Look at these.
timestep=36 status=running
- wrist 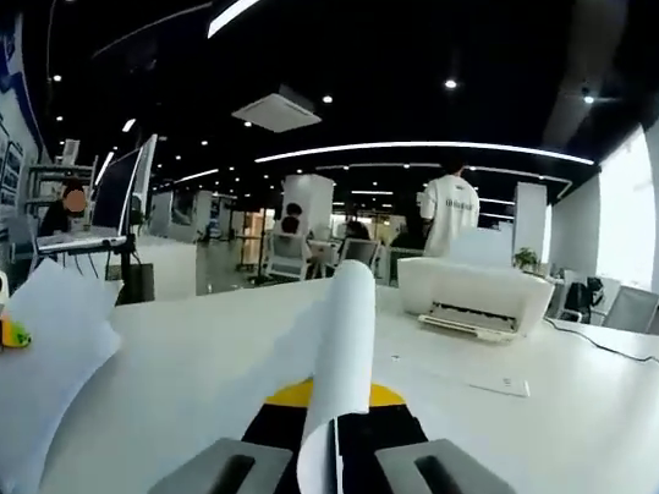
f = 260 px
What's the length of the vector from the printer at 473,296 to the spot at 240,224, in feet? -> 17
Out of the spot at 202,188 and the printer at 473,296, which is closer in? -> printer at 473,296
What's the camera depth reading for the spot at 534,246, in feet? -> 14
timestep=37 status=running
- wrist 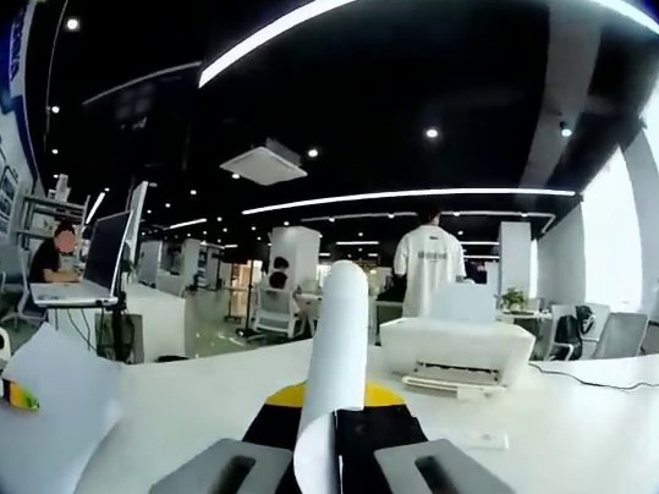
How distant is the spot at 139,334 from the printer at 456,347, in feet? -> 6
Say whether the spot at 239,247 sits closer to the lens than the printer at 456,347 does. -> no
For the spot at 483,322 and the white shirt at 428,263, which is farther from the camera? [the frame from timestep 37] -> white shirt at 428,263
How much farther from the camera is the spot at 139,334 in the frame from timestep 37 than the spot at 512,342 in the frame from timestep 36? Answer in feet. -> 3
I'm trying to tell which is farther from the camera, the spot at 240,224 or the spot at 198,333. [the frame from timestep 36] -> spot at 240,224
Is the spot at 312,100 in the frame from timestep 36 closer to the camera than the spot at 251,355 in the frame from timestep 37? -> no
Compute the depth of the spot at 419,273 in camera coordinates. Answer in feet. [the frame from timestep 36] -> 2
